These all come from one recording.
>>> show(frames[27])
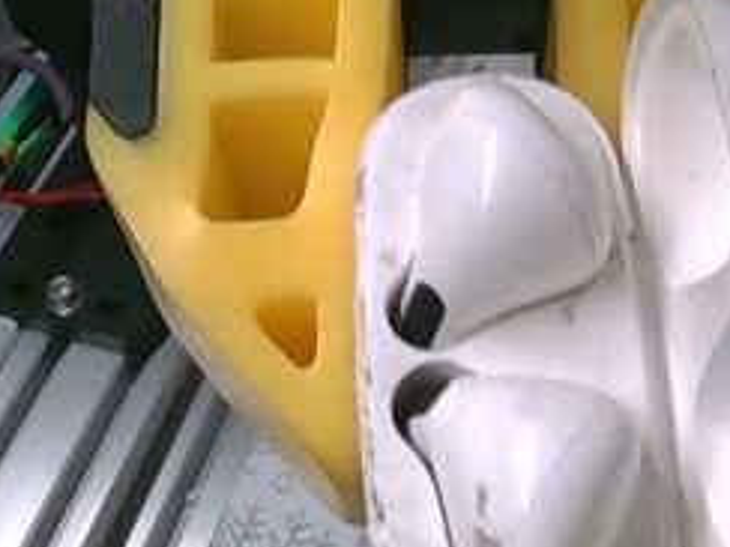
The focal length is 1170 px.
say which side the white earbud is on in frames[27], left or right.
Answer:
right
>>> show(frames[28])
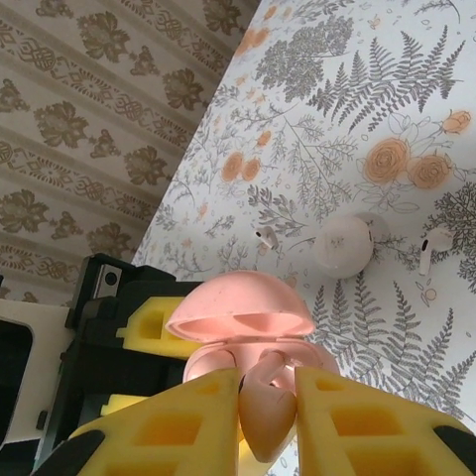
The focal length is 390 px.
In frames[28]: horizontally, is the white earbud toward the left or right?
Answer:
right
